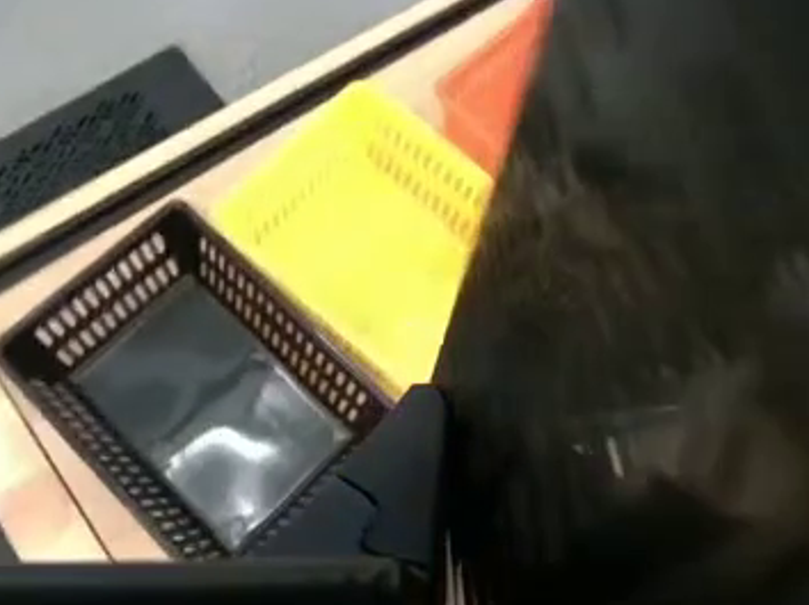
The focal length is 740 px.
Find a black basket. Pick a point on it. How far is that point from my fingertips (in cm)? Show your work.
Where the fingertips would meet: pixel (446, 417), depth ≈ 11.0 cm
Black basket: pixel (174, 254), depth ≈ 38.1 cm
Forward = object depth - fingertip depth = 38.1 - 11.0 = 27.1 cm
Right of the fingertips ≈ -11.4 cm
Down from the fingertips ≈ -3.6 cm
Distance = √(forward² + right² + down²) = √(27.1² + (-11.4)² + (-3.6)²) = 29.6 cm
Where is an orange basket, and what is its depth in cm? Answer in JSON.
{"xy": [478, 90], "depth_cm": 41.4}
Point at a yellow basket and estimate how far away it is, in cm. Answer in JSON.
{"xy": [353, 220], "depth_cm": 41.5}
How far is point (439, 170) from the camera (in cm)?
39.0
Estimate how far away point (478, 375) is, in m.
0.09
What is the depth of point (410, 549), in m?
0.06
